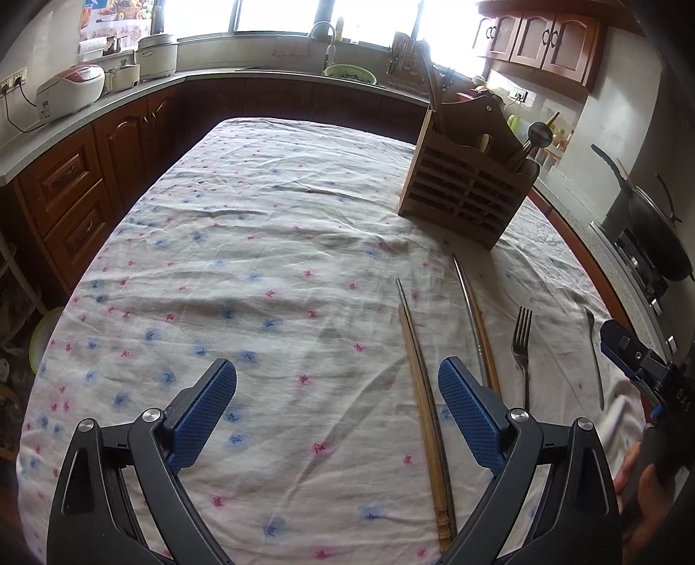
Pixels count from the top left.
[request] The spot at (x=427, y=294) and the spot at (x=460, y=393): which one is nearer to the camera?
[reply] The spot at (x=460, y=393).
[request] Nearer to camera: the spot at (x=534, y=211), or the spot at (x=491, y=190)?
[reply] The spot at (x=491, y=190).
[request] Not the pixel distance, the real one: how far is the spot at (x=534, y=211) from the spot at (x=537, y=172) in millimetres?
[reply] 365 millimetres.
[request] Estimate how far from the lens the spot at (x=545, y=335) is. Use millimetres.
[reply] 235 millimetres.
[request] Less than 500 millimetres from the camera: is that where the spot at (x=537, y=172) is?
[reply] Yep.
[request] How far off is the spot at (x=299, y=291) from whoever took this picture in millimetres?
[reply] 212 millimetres.
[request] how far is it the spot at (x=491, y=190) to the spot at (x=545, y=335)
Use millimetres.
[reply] 182 millimetres.
